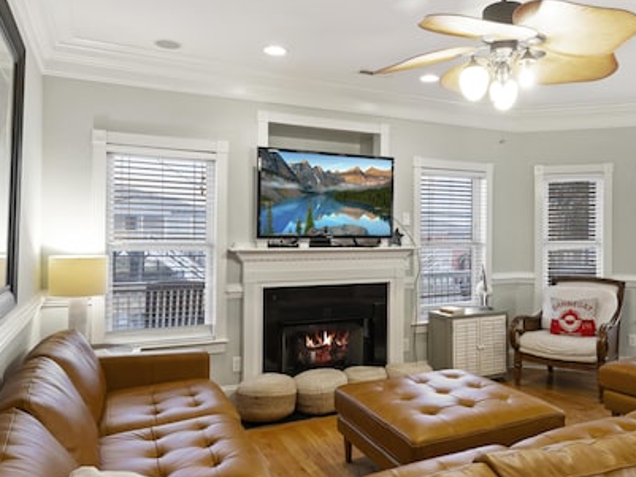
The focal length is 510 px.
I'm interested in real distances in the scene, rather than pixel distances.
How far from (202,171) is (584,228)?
3714 mm

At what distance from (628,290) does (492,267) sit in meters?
1.33

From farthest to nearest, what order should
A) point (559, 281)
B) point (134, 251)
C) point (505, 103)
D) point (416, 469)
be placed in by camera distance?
point (559, 281), point (134, 251), point (505, 103), point (416, 469)

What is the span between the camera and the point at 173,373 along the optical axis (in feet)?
10.1

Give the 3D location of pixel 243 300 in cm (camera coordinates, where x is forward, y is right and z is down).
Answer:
(406, -56, 48)

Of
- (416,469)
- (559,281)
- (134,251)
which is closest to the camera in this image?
(416,469)

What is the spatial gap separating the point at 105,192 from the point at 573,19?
124 inches

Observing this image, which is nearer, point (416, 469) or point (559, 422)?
point (416, 469)

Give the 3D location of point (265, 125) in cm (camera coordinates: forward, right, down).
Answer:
(416, -40, -90)

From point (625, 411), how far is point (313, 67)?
127 inches

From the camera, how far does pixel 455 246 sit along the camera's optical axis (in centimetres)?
491

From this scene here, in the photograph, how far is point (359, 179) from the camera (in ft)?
14.4

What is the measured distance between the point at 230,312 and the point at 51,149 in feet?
5.48

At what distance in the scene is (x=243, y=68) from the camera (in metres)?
3.93

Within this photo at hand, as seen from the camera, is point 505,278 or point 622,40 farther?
point 505,278

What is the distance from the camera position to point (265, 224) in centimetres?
410

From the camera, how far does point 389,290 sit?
4.47 metres

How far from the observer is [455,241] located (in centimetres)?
489

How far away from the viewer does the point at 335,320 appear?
4.36m

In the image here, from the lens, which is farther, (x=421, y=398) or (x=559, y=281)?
(x=559, y=281)

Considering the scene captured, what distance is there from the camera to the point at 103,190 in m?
3.73

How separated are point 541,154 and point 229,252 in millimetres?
3256

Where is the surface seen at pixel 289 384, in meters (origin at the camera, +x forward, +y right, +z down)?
(3.76, -0.19, 1.06)
